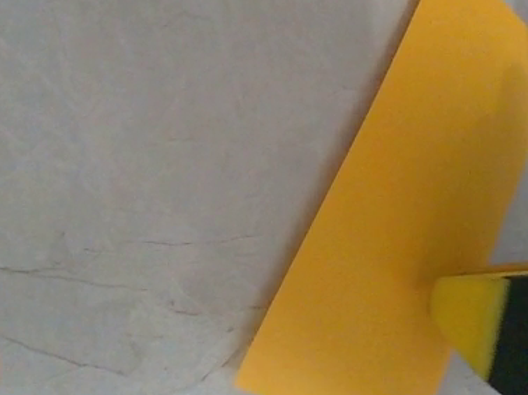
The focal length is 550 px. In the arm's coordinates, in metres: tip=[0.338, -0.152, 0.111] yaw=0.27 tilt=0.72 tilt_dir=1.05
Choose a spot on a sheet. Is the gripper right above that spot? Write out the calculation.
Sheet: at (411, 249)
Spot straight below the gripper: (110, 258)
Offset right in the image ≈ 0.125 m
Offset up in the image ≈ -0.008 m
Image right, in the arm's axes = (cos(yaw), sin(yaw)) = (cos(0.27), sin(0.27)) = (0.964, 0.267)
Image up, in the arm's axes = (-sin(yaw), cos(yaw)) = (-0.267, 0.964)
Move = offset right * image right + offset up * image up = 0.125 * (0.964, 0.267) + (-0.008) * (-0.267, 0.964) = (0.123, 0.026) m
New position = tip + move = (0.338, -0.152) + (0.123, 0.026) = (0.461, -0.126) m
Distance to move = sqrt(0.123^2 + 0.026^2) = 0.126 m
Lined up (within 0.02 m)? 0.126 >= 0.02, so no
